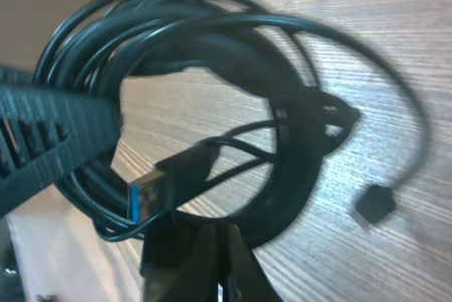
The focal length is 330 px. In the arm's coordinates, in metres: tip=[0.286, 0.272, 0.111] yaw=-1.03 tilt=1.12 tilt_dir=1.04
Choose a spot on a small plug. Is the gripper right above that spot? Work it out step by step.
Small plug: pixel (376, 205)
Where the gripper would land: (385, 262)
Offset right in the picture ≈ 0.002 m
Offset up in the picture ≈ 0.030 m
Picture right, in the arm's axes = (cos(yaw), sin(yaw)) = (cos(-1.03), sin(-1.03)) = (0.515, -0.857)
Picture up, in the arm's axes = (-sin(yaw), cos(yaw)) = (0.857, 0.515)
Move = offset right × picture right + offset up × picture up = 0.002 × (0.515, -0.857) + 0.030 × (0.857, 0.515) = (0.027, 0.014) m
New position = tip + move = (0.286, 0.272) + (0.027, 0.014) = (0.313, 0.286) m
Distance to move = √(0.027² + 0.014²) = 0.030 m
Lined up (within 0.02 m)? 0.030 ≥ 0.02, so no
